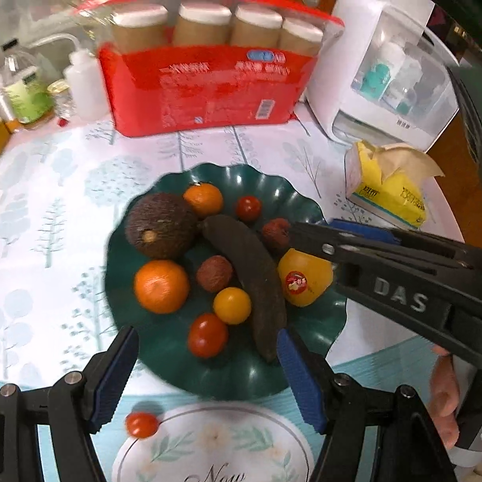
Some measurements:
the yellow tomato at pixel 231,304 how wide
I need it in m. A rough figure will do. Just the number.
0.03
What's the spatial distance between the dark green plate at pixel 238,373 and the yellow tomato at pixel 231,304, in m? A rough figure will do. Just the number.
0.06
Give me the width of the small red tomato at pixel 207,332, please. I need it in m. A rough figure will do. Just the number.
0.03
